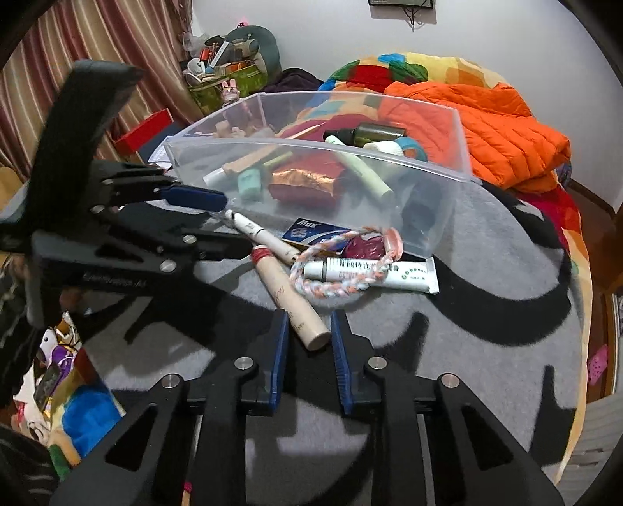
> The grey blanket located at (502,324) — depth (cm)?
11.5cm
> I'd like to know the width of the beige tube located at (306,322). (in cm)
1.3cm
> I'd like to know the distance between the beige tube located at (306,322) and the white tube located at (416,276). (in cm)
7.3cm
